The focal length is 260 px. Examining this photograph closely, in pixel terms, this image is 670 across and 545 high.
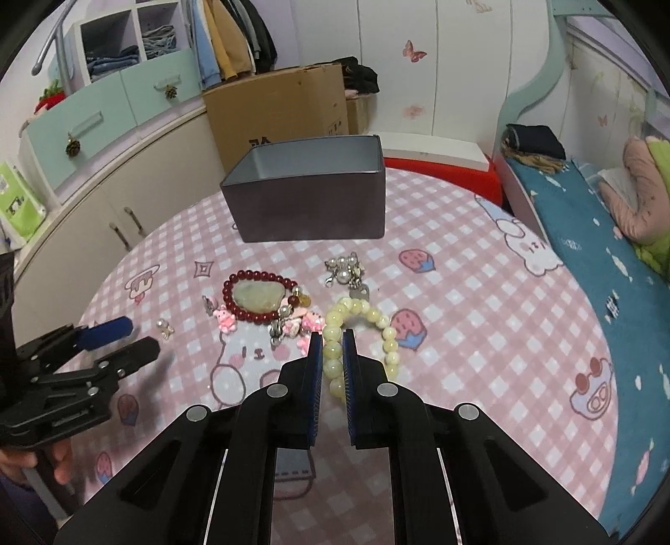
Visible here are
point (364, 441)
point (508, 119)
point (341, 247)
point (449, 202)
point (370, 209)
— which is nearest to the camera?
point (364, 441)

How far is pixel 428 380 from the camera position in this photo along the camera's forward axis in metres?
0.148

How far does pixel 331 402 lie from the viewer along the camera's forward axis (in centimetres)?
14.8

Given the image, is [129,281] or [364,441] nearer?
[364,441]

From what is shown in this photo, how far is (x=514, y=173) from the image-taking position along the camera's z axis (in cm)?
91.1

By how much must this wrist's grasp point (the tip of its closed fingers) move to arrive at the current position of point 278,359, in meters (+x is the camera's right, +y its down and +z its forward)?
(-0.037, 0.019, 0.041)

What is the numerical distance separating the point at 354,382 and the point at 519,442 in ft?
0.436

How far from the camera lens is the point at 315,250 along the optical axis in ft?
0.773

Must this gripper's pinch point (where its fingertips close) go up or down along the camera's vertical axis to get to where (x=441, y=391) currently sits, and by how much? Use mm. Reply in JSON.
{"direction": "down", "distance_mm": 34}

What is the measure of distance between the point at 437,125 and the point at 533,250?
1361 millimetres

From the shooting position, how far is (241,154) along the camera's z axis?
34.65 inches

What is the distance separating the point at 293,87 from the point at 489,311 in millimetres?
794

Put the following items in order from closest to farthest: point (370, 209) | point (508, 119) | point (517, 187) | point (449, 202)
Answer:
point (370, 209) < point (449, 202) < point (517, 187) < point (508, 119)

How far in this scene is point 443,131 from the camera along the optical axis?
47.78 inches

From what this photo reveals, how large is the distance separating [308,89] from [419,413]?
838 mm

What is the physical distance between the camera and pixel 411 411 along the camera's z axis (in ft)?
0.218

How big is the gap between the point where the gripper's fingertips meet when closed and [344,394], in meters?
0.029

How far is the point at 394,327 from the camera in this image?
176 mm

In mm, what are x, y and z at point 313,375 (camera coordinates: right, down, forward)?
(-6, 34, 88)

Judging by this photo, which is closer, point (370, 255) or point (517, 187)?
point (370, 255)

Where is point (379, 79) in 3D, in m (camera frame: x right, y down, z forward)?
(0.266, -1.086, 1.085)

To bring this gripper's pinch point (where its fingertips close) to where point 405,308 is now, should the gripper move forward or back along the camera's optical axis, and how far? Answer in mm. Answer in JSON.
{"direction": "forward", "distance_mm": 56}

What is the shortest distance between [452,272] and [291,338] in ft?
0.463

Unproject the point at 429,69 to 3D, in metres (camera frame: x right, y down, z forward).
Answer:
(0.519, -1.100, 0.956)

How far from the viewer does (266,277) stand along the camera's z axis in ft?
0.705

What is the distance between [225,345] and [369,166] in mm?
235

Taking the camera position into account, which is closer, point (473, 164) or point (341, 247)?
point (341, 247)
